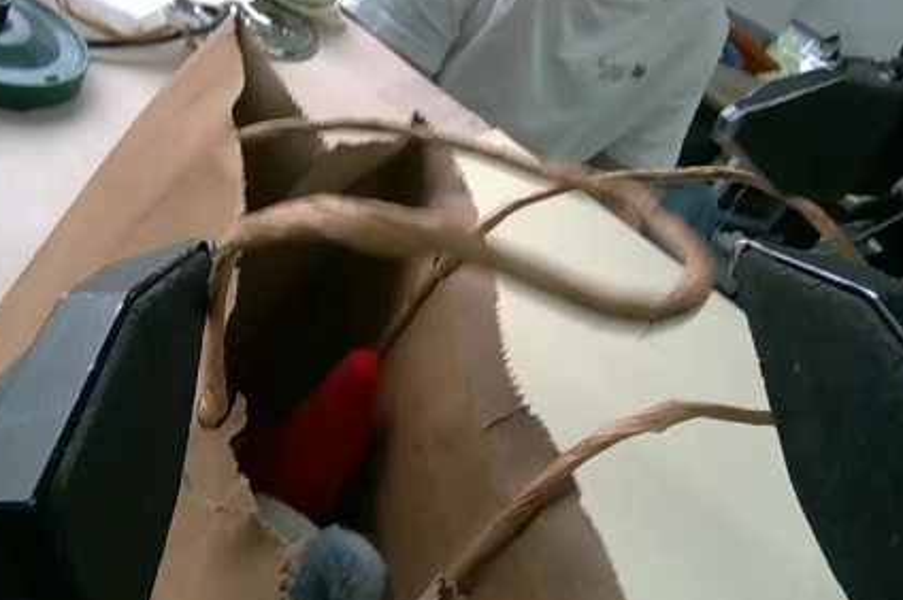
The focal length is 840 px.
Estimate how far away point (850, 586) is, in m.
0.079
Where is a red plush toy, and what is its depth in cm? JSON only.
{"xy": [299, 462], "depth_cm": 23.0}
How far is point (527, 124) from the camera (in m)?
0.975
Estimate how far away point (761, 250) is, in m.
0.102
